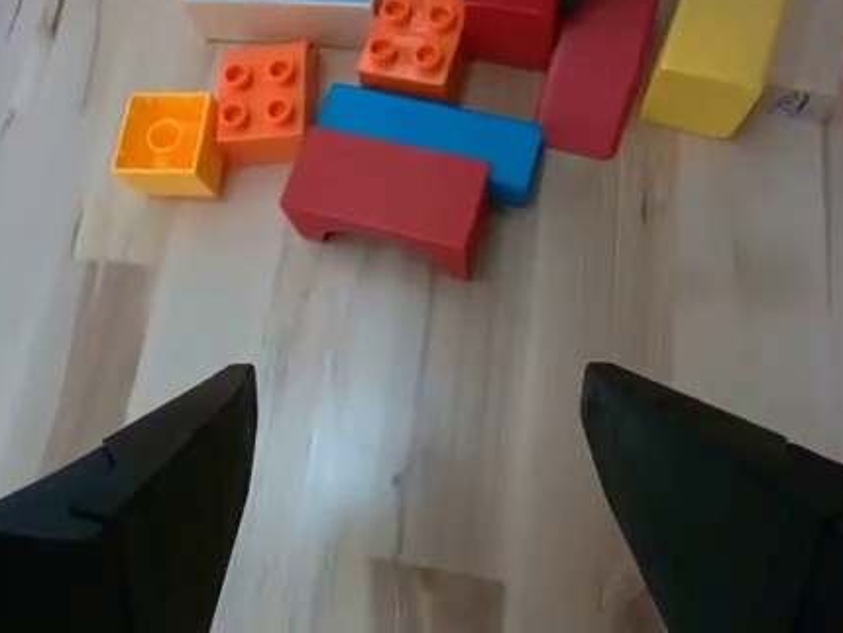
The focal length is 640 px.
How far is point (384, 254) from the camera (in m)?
0.219
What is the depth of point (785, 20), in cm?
20.2
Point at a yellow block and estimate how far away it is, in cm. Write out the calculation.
Position in the image: (704, 91)
Edges: (678, 9), (778, 40)
Size in pixels = √((778 − 678)² + (40 − 9)²) = 105 px
Physical size ≈ 3.0 cm
Distance = focal length × physical size ÷ size in pixels = 640 × 3.0 ÷ 105 = 18.3 cm
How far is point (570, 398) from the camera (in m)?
0.196
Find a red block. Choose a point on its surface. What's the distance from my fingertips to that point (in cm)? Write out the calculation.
Where the fingertips would meet: at (418, 396), depth ≈ 11.0 cm
Red block: at (382, 189), depth ≈ 19.4 cm
Forward = object depth − fingertip depth = 19.4 − 11.0 = 8.4 cm
Right of the fingertips ≈ -0.3 cm
Down from the fingertips ≈ -4.8 cm
Straight-line distance = √(forward² + right² + down²) = √(8.4² + (-0.3)² + (-4.8)²) = 9.7 cm
